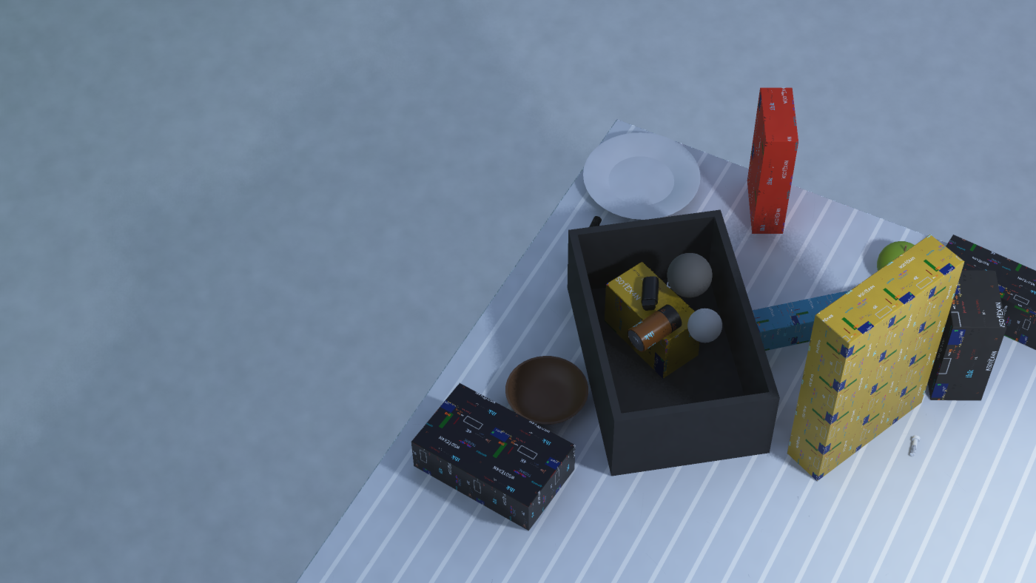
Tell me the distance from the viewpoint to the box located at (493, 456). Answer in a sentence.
The box located at (493, 456) lies at roughly 207 cm from the camera.
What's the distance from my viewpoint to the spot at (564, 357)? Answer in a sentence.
The spot at (564, 357) sits 223 cm from the camera.
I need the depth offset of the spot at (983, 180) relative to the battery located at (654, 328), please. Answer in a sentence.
The depth of the spot at (983, 180) exceeds that of the battery located at (654, 328) by 114 cm.
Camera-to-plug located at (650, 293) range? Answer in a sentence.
Seen from the camera, the plug located at (650, 293) lies at a depth of 217 cm.
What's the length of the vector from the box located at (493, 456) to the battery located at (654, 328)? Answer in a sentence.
From the box located at (493, 456) to the battery located at (654, 328) it is 25 cm.
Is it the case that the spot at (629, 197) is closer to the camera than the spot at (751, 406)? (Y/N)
N.
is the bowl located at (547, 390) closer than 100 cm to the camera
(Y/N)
N.
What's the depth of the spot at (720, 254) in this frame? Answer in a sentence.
From the lens, the spot at (720, 254) is about 222 cm away.
